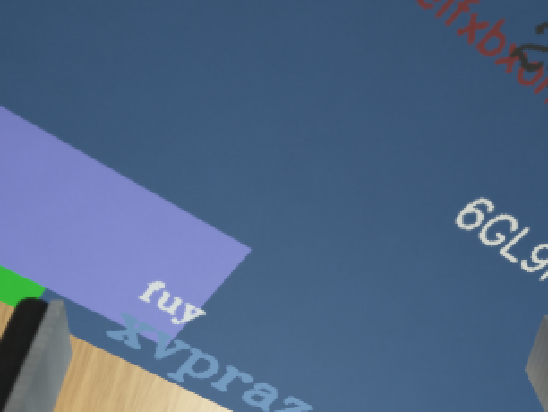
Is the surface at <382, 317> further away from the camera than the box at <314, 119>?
yes
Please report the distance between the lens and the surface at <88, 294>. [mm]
about 159 millimetres
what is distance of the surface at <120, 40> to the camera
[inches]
about 4.8 inches
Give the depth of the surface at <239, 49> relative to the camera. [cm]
about 12.5 centimetres
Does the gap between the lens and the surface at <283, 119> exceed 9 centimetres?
yes
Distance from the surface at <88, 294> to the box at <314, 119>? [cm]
about 7.4 centimetres
